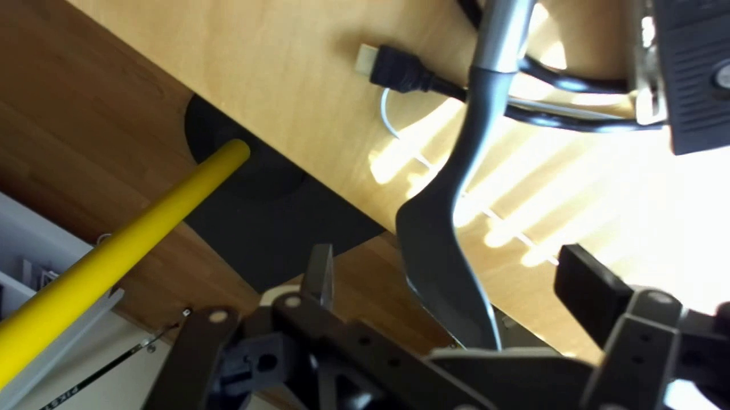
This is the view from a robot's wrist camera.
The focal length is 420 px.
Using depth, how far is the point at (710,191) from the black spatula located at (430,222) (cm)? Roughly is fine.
~15 centimeters.

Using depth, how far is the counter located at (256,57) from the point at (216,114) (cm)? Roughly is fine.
~95 centimeters.

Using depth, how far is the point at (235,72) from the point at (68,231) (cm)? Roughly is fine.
~159 centimeters.

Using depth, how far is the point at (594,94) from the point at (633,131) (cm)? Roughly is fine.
~3 centimeters.

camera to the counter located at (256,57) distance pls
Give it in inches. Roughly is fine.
~9 inches.

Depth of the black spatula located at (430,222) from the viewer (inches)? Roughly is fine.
~9 inches.

